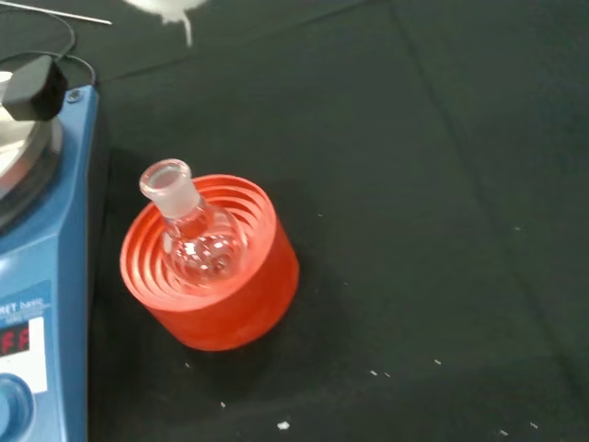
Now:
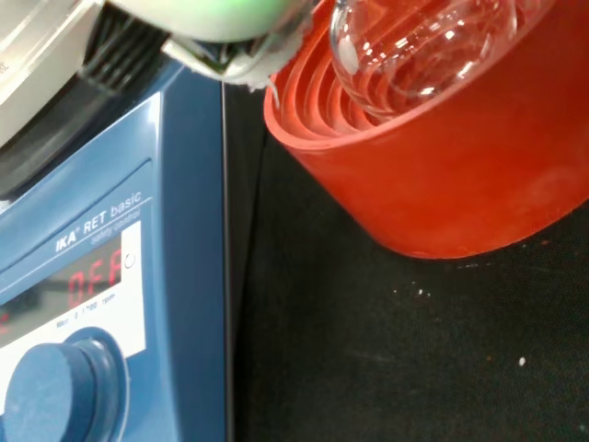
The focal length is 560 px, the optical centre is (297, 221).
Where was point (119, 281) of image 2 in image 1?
[27, 349]
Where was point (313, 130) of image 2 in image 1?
[148, 283]
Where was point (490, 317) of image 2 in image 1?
[215, 383]
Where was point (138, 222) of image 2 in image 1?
[41, 318]
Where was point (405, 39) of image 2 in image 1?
[199, 249]
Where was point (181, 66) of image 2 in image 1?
[67, 212]
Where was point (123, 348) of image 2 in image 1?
[31, 388]
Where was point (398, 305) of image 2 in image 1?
[176, 371]
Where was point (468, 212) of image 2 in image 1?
[213, 337]
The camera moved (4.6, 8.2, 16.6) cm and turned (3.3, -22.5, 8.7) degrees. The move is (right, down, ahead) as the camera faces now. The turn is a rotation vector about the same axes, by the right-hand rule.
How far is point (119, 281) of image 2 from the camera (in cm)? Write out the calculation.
In image 1: (27, 349)
Lens distortion: small
Corrected for the turn = (27, 349) rotated by (-3.3, 22.5, -8.7) degrees = (285, 391)
Shift in x = 285 − 119 = 166 px
Pixels from centre = 285 − 297 = -12 px
Depth = (focal length × move right − pixels from centre × move ahead) ÷ shift = (560 × 4.6 − (-12) × 16.6) ÷ 166 = (2576 − (-199.2)) ÷ 166 = 2775.2 ÷ 166 = 16.7 cm
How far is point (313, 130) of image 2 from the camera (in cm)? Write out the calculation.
In image 1: (148, 283)
Lens distortion: small
Corrected for the turn = (148, 283) rotated by (-3.3, 22.5, -8.7) degrees = (384, 319)
Shift in y = 319 − 130 = 189 px
Pixels from centre = 319 − 221 = 98 px
Depth = (focal length × move down − pixels from centre × move ahead) ÷ shift = (560 × 8.2 − 98 × 16.6) ÷ 189 = (4592 − 1626.8) ÷ 189 = 2965.2 ÷ 189 = 15.7 cm
